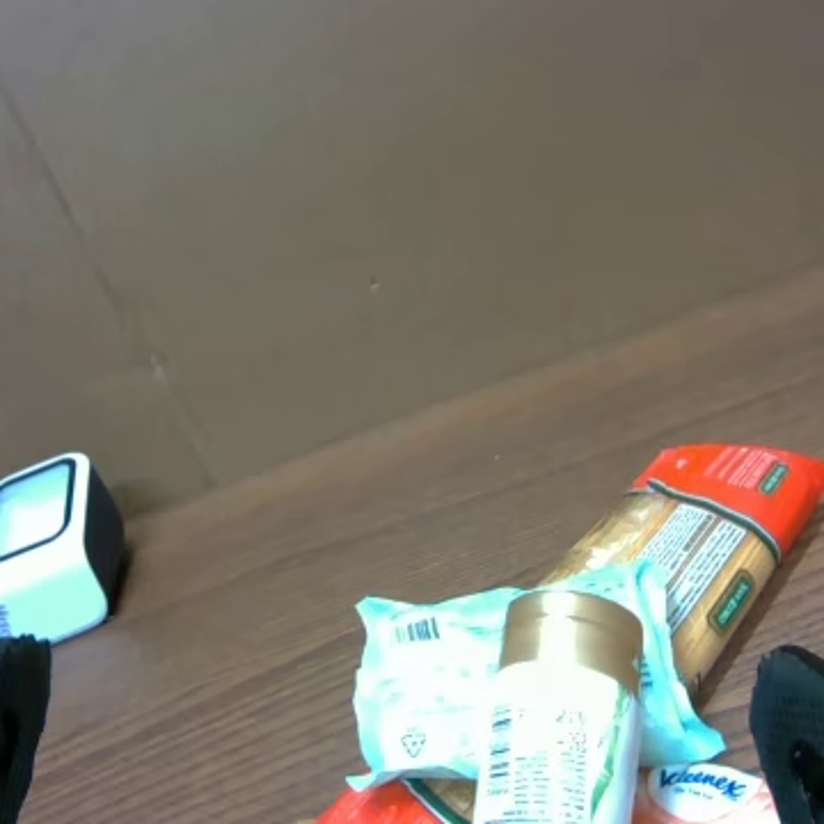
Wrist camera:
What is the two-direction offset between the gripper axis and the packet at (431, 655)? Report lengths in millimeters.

In the gripper's frame, pointing the fingers straight at the packet at (431, 655) calls for a shift of 11 millimeters to the right and 136 millimeters down.

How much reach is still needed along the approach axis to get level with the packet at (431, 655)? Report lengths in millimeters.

In the gripper's forward direction, the gap from the tips to the packet at (431, 655) measures 151 millimeters.

